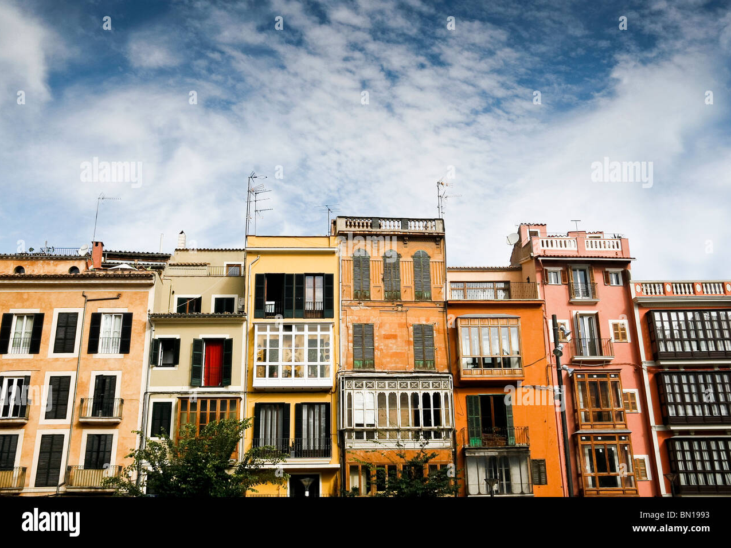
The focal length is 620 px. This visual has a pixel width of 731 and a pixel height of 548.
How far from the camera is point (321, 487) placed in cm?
3447

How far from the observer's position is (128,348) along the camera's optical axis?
3616cm

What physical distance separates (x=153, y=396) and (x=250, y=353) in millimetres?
5892

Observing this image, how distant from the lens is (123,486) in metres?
26.2

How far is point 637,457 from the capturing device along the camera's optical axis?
3727cm

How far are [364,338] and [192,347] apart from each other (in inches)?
398

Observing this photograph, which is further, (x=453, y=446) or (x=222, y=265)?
(x=222, y=265)

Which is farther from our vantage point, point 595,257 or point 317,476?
point 595,257

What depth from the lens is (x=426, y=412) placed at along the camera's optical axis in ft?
119

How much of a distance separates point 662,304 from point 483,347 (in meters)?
12.5

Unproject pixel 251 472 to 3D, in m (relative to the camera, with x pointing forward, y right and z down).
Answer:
(30.28, -5.55, 9.64)

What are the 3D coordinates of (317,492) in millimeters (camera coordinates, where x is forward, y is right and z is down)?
(34251, -2617, 12034)

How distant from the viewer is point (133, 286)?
1474 inches

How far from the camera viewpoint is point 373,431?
3547cm

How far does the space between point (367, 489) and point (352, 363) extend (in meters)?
7.24

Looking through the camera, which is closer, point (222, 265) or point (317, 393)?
point (317, 393)

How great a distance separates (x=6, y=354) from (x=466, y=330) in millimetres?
27120

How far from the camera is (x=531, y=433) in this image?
36.5 m

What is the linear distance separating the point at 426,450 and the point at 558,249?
16.2 metres

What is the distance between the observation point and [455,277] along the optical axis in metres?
41.7

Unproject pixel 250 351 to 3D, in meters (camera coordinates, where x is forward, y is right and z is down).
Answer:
(36.85, -6.82, 4.56)
